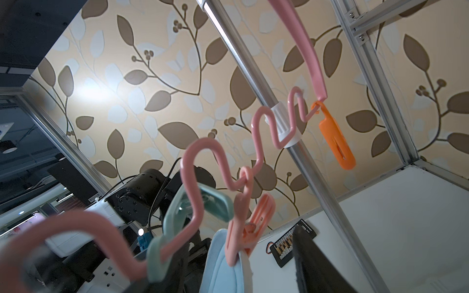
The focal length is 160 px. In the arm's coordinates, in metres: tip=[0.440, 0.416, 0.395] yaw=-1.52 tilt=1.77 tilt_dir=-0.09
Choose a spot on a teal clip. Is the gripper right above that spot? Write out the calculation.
Teal clip: at (155, 266)
Where the gripper would land: (239, 237)
Gap right in the picture ≈ -0.021 m
Gap up in the picture ≈ -0.030 m
Picture right, in the arm's axes = (cos(yaw), sin(yaw)) = (cos(-1.52), sin(-1.52)) = (0.051, -0.999)
Picture up, in the arm's axes = (-sin(yaw), cos(yaw)) = (0.999, 0.051)
Move = gap right * picture right + gap up * picture up = -0.021 * (0.051, -0.999) + (-0.030) * (0.999, 0.051) = (-0.031, 0.019) m
Goal = tip + move = (0.440, 0.416) + (-0.031, 0.019) = (0.409, 0.435) m
Distance to move = sqrt((-0.031)^2 + 0.019^2) = 0.036 m
Lined up (within 0.02 m)? 0.036 >= 0.02, so no
